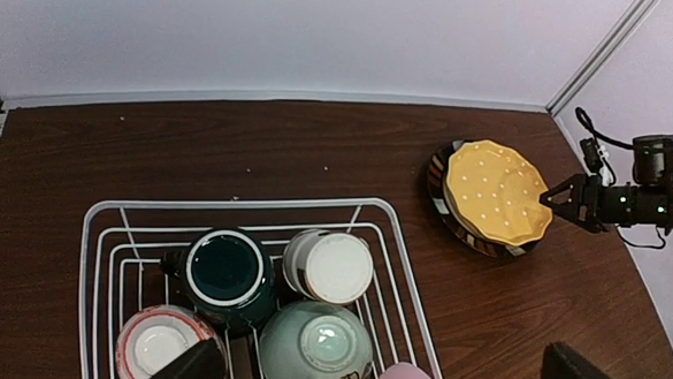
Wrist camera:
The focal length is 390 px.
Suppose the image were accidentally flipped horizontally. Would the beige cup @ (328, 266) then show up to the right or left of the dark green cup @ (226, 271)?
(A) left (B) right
(A)
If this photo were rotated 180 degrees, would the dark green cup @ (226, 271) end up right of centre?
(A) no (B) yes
(B)
